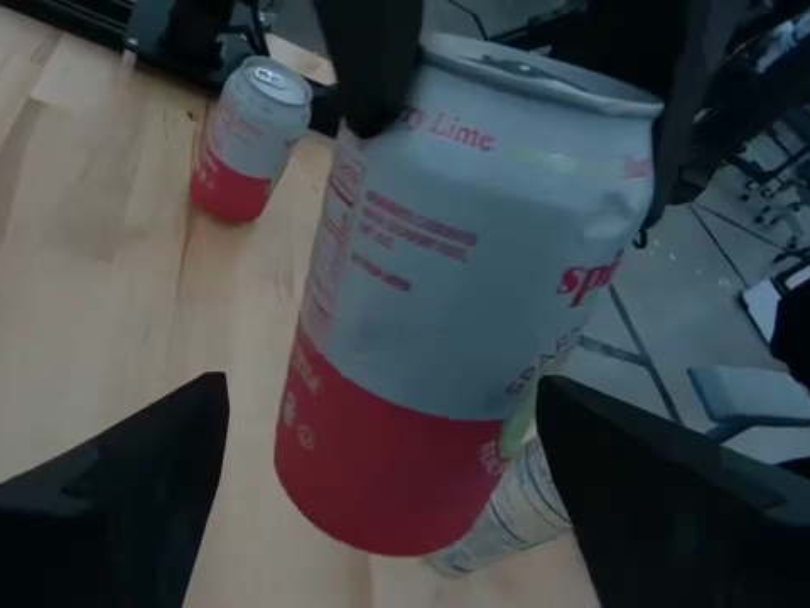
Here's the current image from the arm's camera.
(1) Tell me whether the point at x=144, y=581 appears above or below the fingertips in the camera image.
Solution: In the camera image, the point at x=144, y=581 is below the fingertips.
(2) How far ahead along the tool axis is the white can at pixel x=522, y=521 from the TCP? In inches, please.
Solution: Estimated 5.8 inches.
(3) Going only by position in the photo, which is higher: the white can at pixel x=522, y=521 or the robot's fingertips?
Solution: In the photo, the robot's fingertips appear higher than the white can at pixel x=522, y=521.
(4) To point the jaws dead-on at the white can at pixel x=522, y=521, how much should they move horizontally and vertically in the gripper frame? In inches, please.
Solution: It's 3.5 inches to the right and 6.2 inches down in the gripper's frame.
